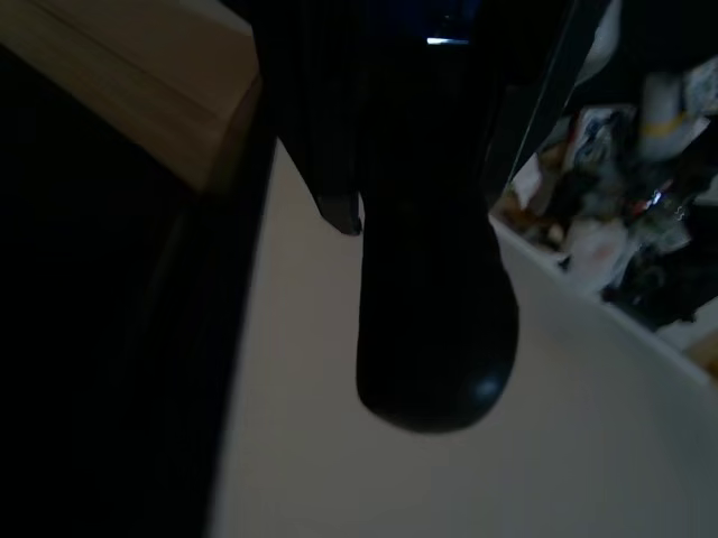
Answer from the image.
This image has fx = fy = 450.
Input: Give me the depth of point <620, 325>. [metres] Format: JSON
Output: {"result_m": 0.921}
